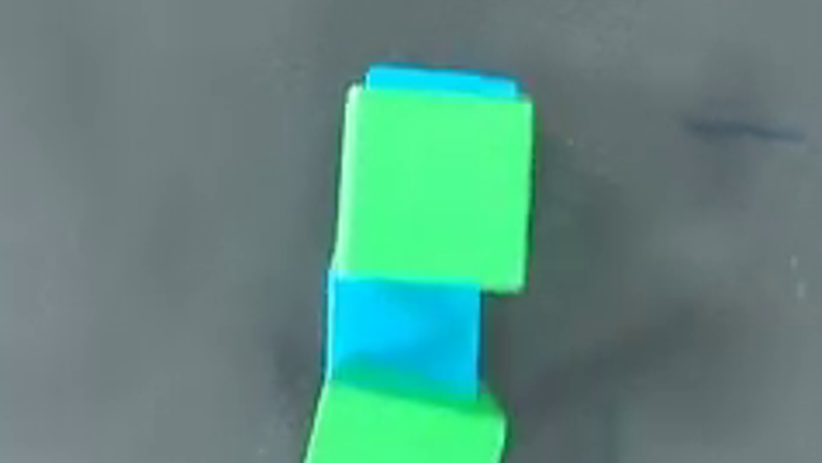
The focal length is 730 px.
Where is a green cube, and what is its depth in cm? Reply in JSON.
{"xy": [436, 167], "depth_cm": 11.1}
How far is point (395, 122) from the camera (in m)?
0.111
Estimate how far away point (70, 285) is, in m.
0.166
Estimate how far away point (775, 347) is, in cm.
17.3
